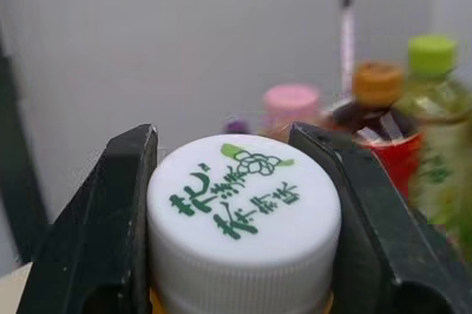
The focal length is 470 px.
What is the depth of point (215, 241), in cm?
6.6
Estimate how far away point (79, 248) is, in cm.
6.1
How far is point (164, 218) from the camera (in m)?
0.07
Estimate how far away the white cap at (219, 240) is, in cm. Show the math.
Real size ≈ 2.7 cm
Edges: (150, 240), (336, 240)
Size in the image = 336 - 150 = 186 px
Distance from the camera = focal length * real size / size in the image = 470 * 2.7 / 186 = 6.8 cm
